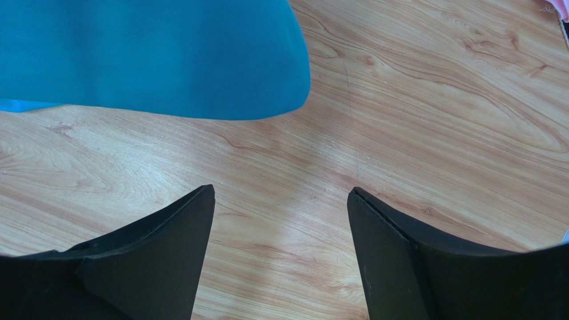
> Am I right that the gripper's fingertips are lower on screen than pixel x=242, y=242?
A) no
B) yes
A) no
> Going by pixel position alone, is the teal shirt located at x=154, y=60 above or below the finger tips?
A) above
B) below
A) above
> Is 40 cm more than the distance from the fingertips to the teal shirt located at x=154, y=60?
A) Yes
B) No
A) Yes
